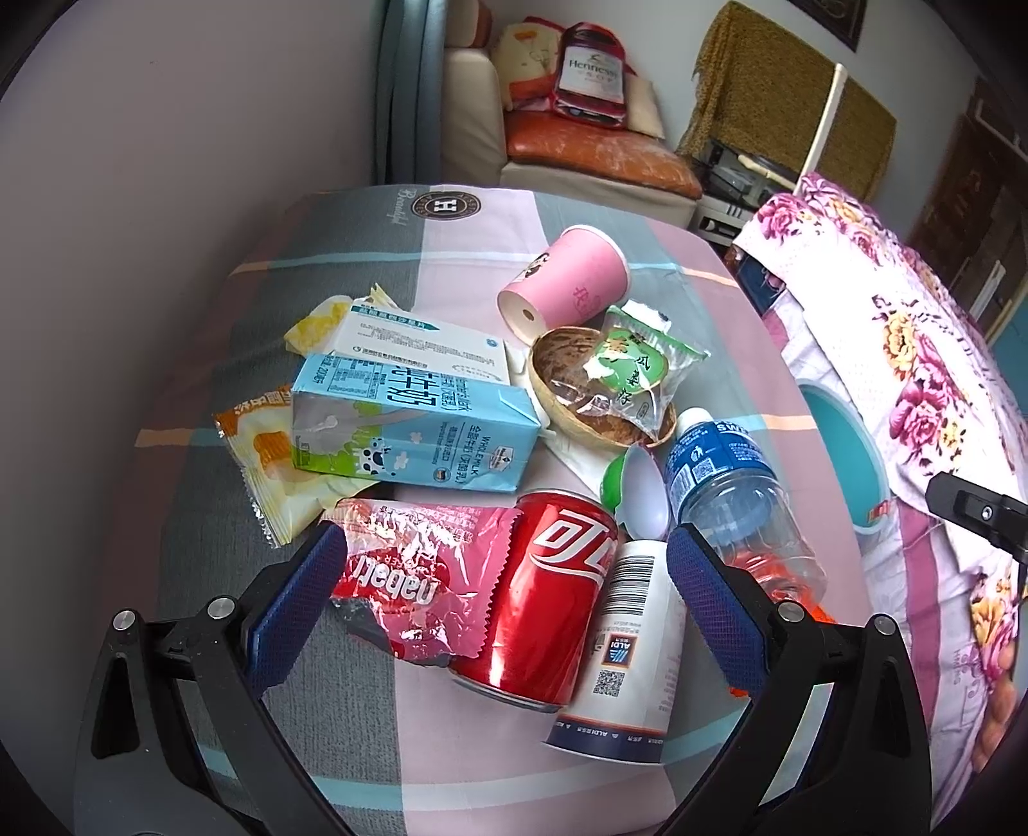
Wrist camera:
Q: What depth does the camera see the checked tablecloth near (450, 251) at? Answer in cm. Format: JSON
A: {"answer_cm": 31.5}
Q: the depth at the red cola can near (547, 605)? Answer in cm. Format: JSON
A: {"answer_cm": 13.5}
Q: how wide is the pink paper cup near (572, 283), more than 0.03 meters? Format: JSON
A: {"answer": true}
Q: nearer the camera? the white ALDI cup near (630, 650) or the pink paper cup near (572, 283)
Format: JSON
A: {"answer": "white ALDI cup"}
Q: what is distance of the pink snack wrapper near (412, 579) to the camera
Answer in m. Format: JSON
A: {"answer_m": 0.141}
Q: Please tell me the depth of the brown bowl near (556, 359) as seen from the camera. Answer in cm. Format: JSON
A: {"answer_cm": 24.3}
